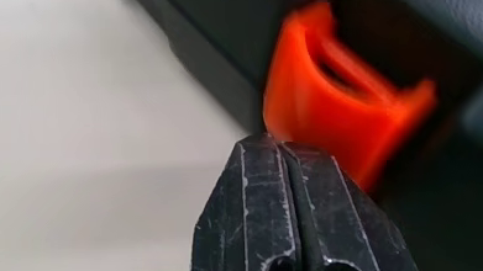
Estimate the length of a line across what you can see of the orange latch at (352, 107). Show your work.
True span ≈ 3.0 cm
Edges: (275, 49), (403, 146)
Span in pixels = sqrt((403 - 275)^2 + (146 - 49)^2) = 161 px
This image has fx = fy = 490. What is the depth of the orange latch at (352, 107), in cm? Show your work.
Distance from the camera = focal length * true span / span in pixels = 490 * 3.0 / 161 = 9.1 cm
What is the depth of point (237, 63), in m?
0.11
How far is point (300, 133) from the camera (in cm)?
9.4
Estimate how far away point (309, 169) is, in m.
0.08
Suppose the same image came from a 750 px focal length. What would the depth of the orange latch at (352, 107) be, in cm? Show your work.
Distance from the camera = focal length * true span / span in pixels = 750 * 3.0 / 161 = 14.0 cm
